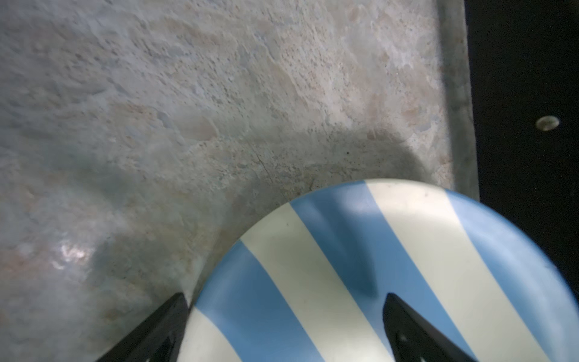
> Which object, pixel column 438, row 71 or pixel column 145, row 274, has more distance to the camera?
Pixel column 438, row 71
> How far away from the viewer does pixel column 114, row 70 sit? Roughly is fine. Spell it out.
Eight centimetres
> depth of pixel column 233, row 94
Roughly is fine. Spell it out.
Ten centimetres
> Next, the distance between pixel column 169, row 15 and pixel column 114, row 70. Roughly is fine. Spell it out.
Three centimetres
